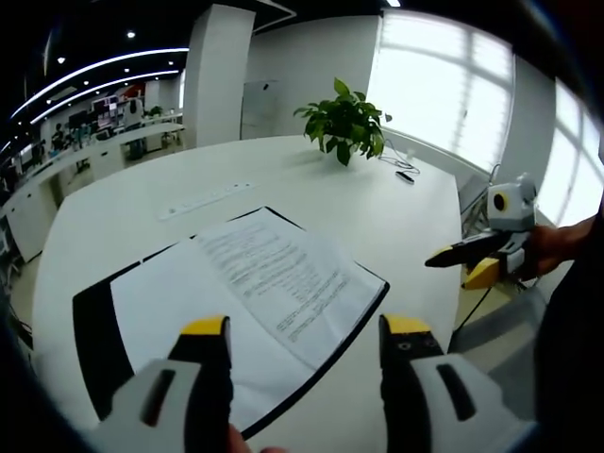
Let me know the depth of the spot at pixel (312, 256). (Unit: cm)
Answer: 33.2 centimeters.
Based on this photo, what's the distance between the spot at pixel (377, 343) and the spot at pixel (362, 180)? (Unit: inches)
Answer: 24.1 inches.
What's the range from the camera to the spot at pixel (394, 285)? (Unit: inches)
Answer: 12.2 inches.
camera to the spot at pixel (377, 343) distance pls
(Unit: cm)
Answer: 21.9 centimeters.
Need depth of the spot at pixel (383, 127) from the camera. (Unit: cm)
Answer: 204.5 centimeters.
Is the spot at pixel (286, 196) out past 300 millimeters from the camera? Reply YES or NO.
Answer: YES.
